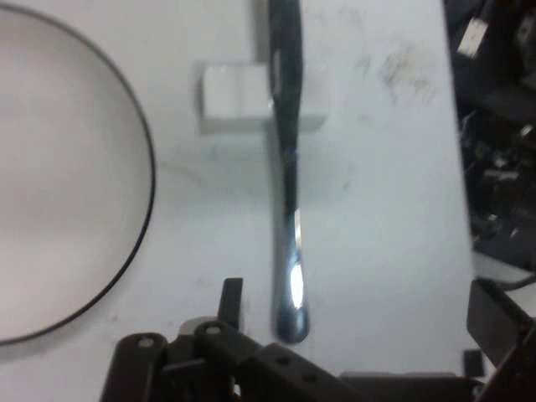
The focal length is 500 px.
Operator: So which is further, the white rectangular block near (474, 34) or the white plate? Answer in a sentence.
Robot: Of the white rectangular block near (474, 34) and the white plate, the more remote from the camera is the white rectangular block.
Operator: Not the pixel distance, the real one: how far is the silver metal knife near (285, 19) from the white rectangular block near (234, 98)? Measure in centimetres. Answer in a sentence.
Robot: The real-world distance between the silver metal knife near (285, 19) and the white rectangular block near (234, 98) is approximately 4.9 cm.
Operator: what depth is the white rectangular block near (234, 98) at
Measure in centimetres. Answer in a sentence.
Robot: The white rectangular block near (234, 98) is at a depth of 27.6 cm.
